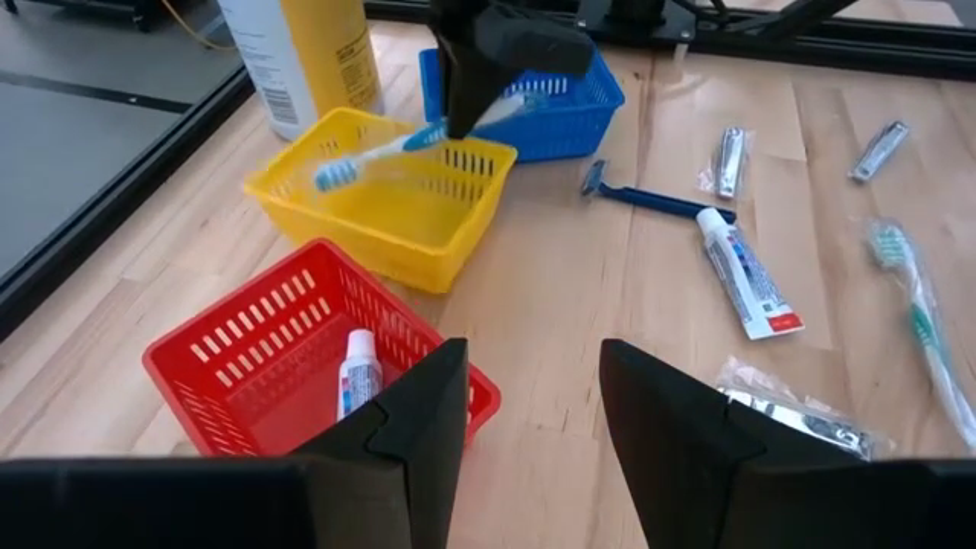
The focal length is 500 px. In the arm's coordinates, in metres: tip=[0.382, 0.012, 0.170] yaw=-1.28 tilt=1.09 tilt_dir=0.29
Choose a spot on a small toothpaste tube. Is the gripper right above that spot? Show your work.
Small toothpaste tube: pixel (359, 374)
Going straight down, the gripper lands: below the image
Error right in the image ≈ -0.085 m
Error up in the image ≈ 0.085 m
Image right, in the arm's axes = (cos(yaw), sin(yaw)) = (cos(-1.28), sin(-1.28)) = (0.287, -0.958)
Image up, in the arm's axes = (-sin(yaw), cos(yaw)) = (0.958, 0.287)
Move = error right × image right + error up × image up = -0.085 × (0.287, -0.958) + 0.085 × (0.958, 0.287) = (0.057, 0.106) m
New position = tip + move = (0.382, 0.012) + (0.057, 0.106) = (0.439, 0.118) m
Length of the move = √(0.057² + 0.106²) = 0.120 m
Lined up (within 0.02 m)? 0.120 ≥ 0.02, so no
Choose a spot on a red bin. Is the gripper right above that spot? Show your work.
Red bin: pixel (292, 359)
Going straight down, the gripper lands: below the image
Error right in the image ≈ -0.135 m
Error up in the image ≈ 0.108 m
Image right, in the arm's axes = (cos(yaw), sin(yaw)) = (cos(-1.28), sin(-1.28)) = (0.287, -0.958)
Image up, in the arm's axes = (-sin(yaw), cos(yaw)) = (0.958, 0.287)
Move = error right × image right + error up × image up = -0.135 × (0.287, -0.958) + 0.108 × (0.958, 0.287) = (0.065, 0.160) m
New position = tip + move = (0.382, 0.012) + (0.065, 0.160) = (0.447, 0.172) m
Length of the move = √(0.065² + 0.160²) = 0.173 m
Lined up (within 0.02 m)? 0.173 ≥ 0.02, so no
